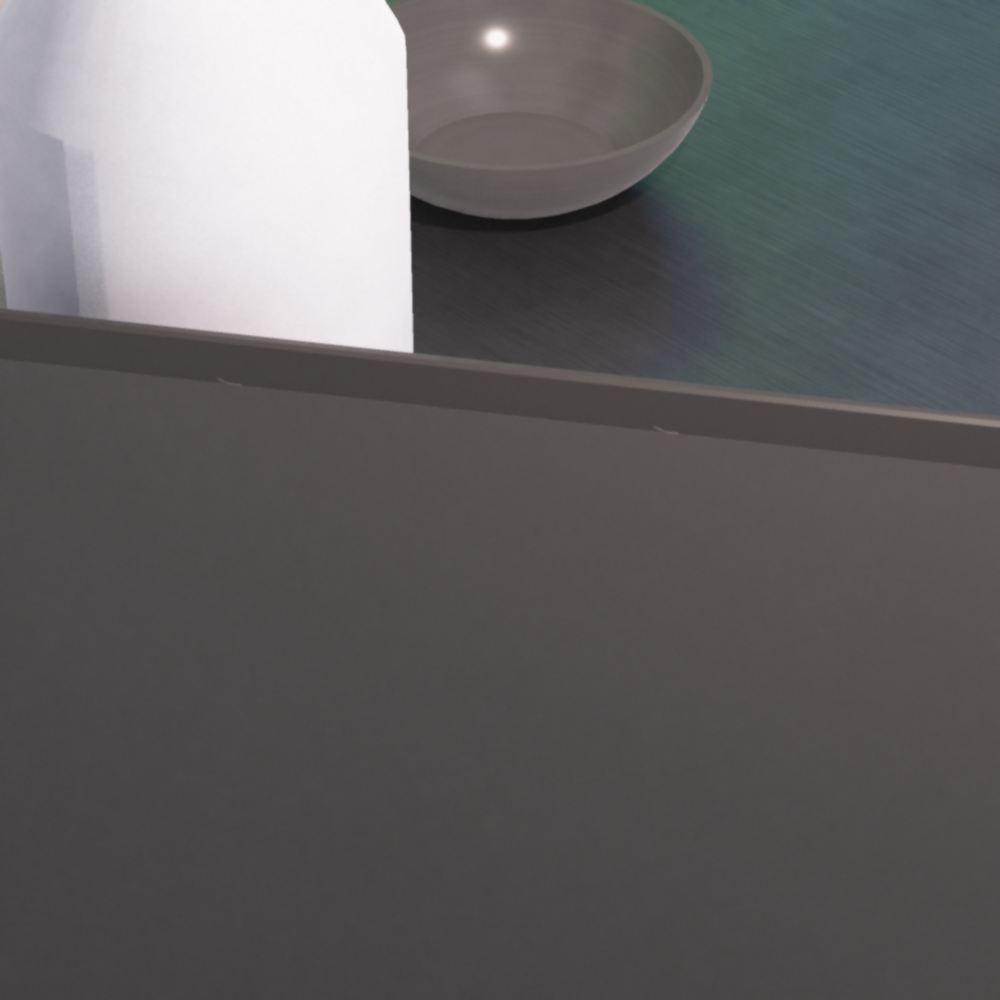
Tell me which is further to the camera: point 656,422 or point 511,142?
point 511,142

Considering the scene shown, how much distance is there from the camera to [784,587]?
23.86 inches

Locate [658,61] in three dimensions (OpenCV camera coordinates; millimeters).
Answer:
(55, -151, 1090)

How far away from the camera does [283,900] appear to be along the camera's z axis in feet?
2.089

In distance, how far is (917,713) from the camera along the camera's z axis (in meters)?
0.606

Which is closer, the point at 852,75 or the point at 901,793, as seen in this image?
the point at 901,793

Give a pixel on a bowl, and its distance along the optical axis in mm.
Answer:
(543,100), 1109 mm

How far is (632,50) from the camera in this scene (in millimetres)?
1099

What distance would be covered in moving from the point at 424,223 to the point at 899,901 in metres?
0.484

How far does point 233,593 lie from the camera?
24.68 inches

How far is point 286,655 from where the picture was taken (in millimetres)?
627

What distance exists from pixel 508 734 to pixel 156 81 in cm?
14.5

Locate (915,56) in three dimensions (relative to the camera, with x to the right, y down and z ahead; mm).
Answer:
(151, -161, 1149)

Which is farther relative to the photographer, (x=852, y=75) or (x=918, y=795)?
(x=852, y=75)

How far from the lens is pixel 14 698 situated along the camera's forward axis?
25.18 inches

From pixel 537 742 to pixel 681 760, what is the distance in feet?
0.094

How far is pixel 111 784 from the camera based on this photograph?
2.097 ft

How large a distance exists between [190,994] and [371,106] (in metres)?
0.184
